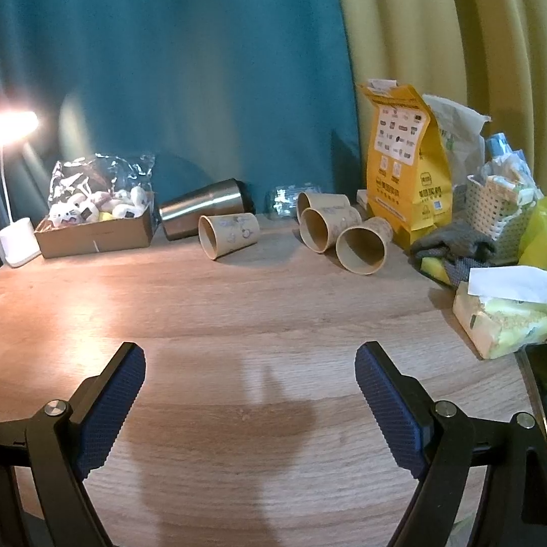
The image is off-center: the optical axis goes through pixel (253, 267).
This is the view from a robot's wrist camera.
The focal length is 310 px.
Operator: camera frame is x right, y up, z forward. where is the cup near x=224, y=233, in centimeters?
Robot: (-3.7, 4.0, 47.1)
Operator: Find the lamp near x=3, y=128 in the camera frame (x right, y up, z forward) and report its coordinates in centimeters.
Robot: (-47.9, 25.6, 42.1)
